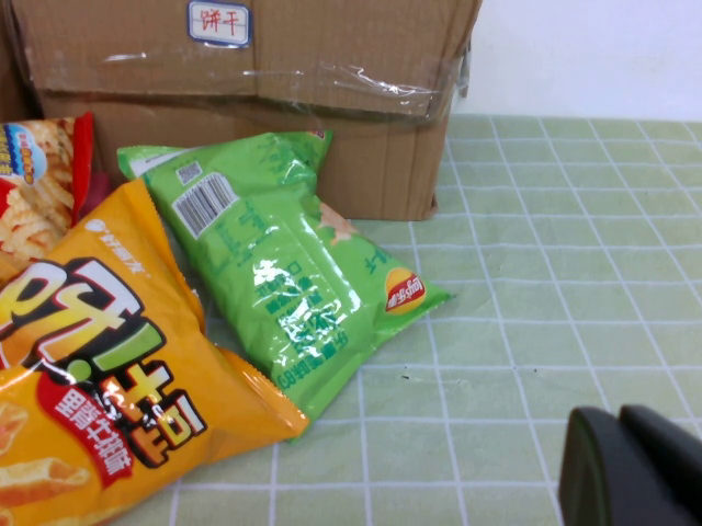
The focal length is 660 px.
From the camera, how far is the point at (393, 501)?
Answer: 37.0 centimeters.
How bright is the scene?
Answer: Brightly lit
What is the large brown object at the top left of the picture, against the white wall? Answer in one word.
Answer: Box
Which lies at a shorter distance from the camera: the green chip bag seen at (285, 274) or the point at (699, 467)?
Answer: The point at (699, 467).
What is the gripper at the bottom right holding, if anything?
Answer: Nothing visible
